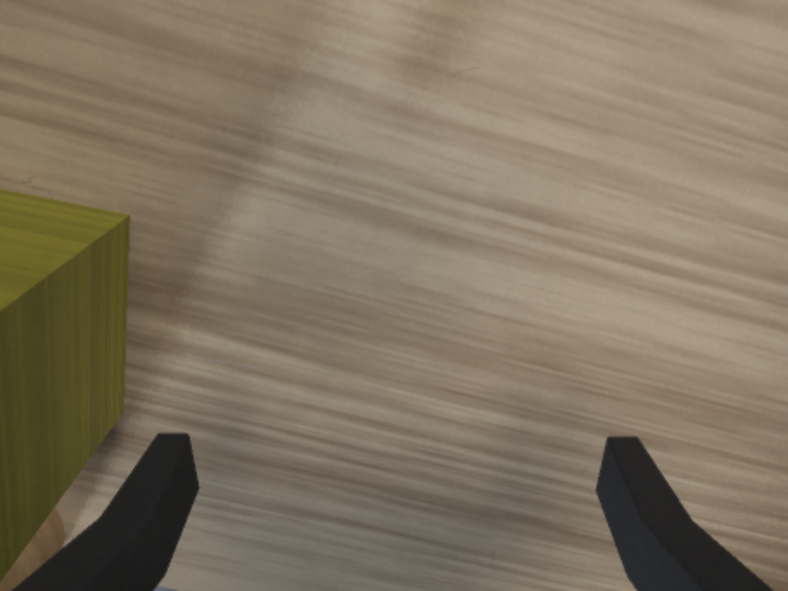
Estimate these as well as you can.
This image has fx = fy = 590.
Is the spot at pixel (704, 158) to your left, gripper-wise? no
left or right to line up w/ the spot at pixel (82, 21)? left
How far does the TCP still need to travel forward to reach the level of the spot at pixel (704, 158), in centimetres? 3.4 cm
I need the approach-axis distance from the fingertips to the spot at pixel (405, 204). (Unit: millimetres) 35 mm
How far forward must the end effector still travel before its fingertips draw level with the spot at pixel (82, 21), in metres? 0.038 m
